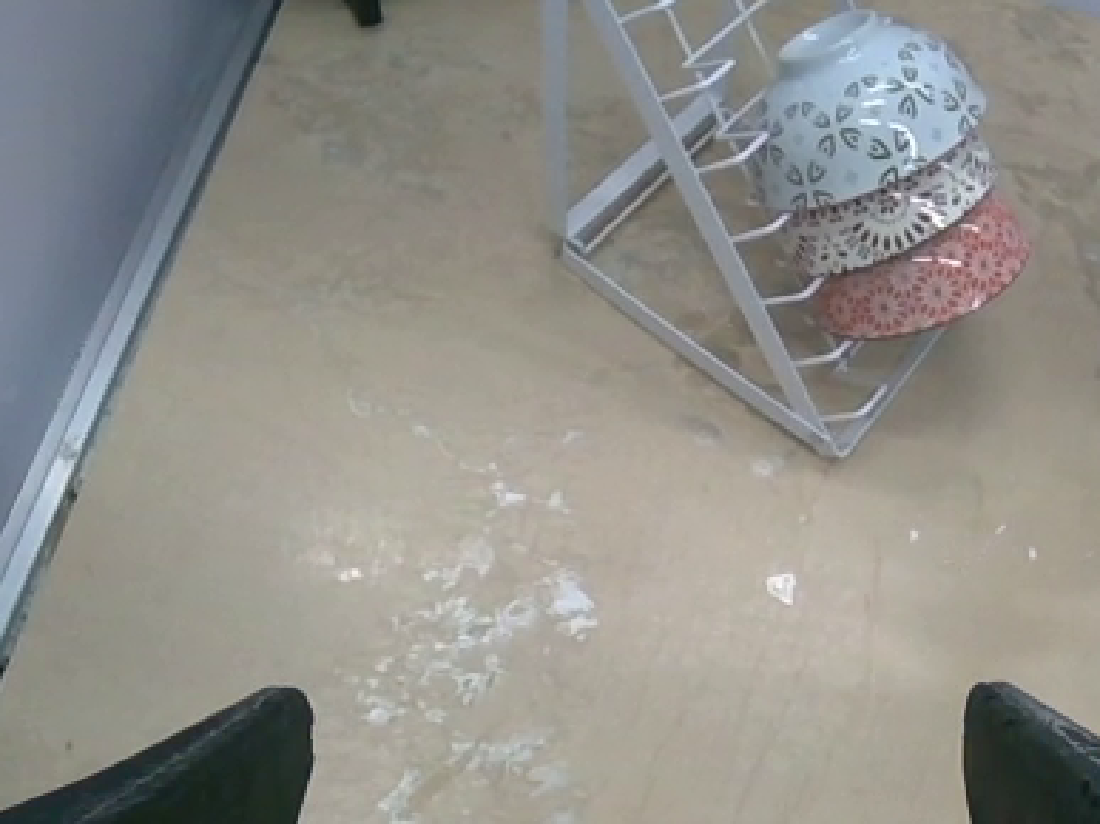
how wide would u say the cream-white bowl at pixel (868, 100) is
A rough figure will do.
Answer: 10cm
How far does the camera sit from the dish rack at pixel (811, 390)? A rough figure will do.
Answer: 62cm
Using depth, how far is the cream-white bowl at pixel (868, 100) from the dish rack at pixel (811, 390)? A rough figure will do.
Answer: 18cm
